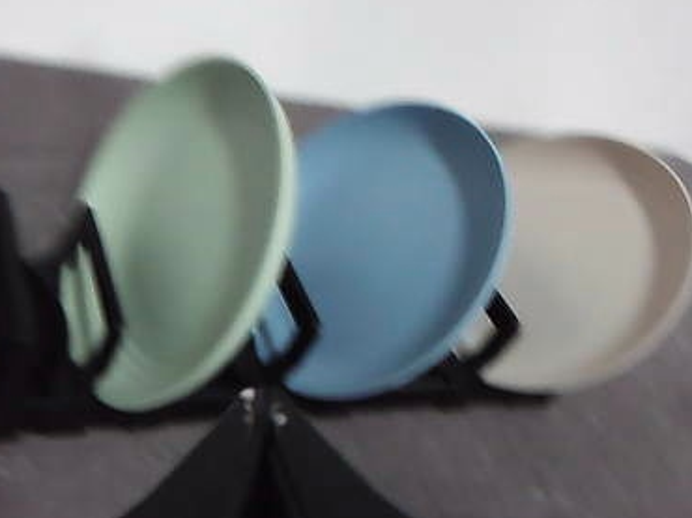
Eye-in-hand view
If the green plate at (x=187, y=182) were shoved to the right across the picture, would it head toward the middle or the edge?
the middle
Is a left pan the correct fix for the green plate at (x=187, y=182) being off-centre?
yes
